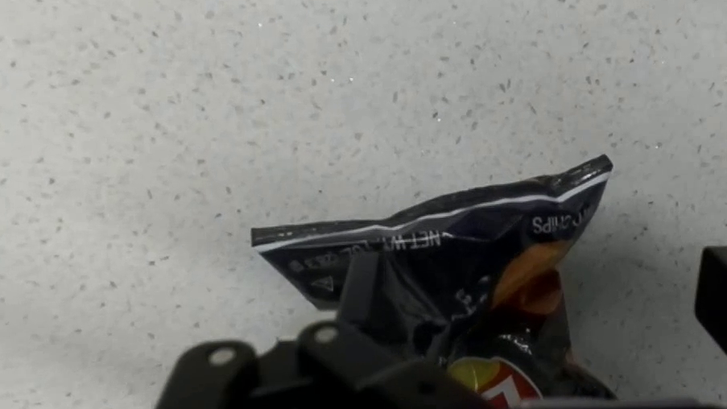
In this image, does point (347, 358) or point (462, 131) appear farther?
point (462, 131)

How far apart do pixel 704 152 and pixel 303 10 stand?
0.574 feet

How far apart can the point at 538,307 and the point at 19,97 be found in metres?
0.223

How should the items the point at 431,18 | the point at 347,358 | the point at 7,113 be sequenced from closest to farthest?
the point at 347,358
the point at 431,18
the point at 7,113

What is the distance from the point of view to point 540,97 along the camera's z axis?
234mm

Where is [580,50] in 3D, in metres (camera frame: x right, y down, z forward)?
(0.087, -0.062, 0.228)

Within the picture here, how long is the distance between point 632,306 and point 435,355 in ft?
0.360

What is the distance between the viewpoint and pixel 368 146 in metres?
0.245

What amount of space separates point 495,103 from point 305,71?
78 millimetres

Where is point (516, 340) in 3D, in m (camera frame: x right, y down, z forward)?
(0.060, 0.053, 0.225)

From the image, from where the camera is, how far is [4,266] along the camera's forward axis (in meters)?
0.269

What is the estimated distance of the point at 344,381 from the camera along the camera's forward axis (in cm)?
10.0

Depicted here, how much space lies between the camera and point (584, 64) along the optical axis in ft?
0.754

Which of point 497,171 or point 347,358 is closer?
point 347,358

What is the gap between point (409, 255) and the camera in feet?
0.628

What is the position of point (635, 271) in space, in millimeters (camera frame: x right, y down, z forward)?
(121, 30, 250)

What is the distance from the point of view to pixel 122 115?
24.9 cm

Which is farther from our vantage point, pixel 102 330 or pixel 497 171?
pixel 102 330

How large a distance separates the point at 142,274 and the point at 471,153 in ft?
0.496

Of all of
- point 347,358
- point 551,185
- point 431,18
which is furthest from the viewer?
point 431,18

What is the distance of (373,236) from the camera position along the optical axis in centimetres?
19.5

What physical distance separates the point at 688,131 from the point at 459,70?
0.100 metres

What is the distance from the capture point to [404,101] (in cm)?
23.9
